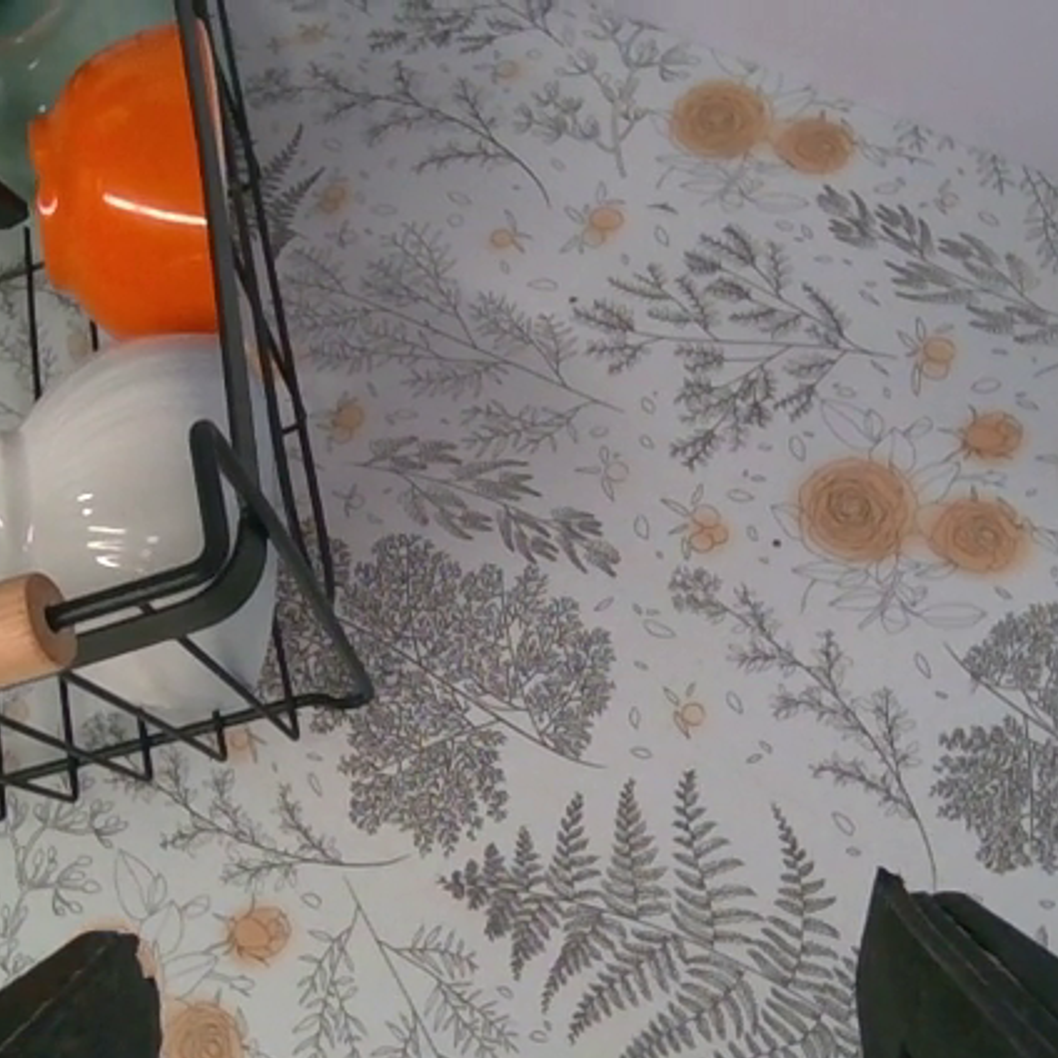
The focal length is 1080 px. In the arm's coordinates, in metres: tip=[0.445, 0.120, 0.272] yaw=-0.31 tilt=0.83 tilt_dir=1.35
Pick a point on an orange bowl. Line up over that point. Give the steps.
Orange bowl: pixel (118, 200)
Going straight down, the gripper lands at: (596, 1027)
Offset right in the image ≈ -0.136 m
Offset up in the image ≈ 0.240 m
Image right, in the arm's axes = (cos(yaw), sin(yaw)) = (cos(-0.31), sin(-0.31)) = (0.952, -0.305)
Image up, in the arm's axes = (-sin(yaw), cos(yaw)) = (0.305, 0.952)
Move = offset right × image right + offset up × image up = -0.136 × (0.952, -0.305) + 0.240 × (0.305, 0.952) = (-0.056, 0.270) m
Goal = tip + move = (0.445, 0.120) + (-0.056, 0.270) = (0.389, 0.390) m
Length of the move = √((-0.056)² + 0.270²) = 0.276 m
Already lined up (within 0.02 m)? 0.276 ≥ 0.02, so no
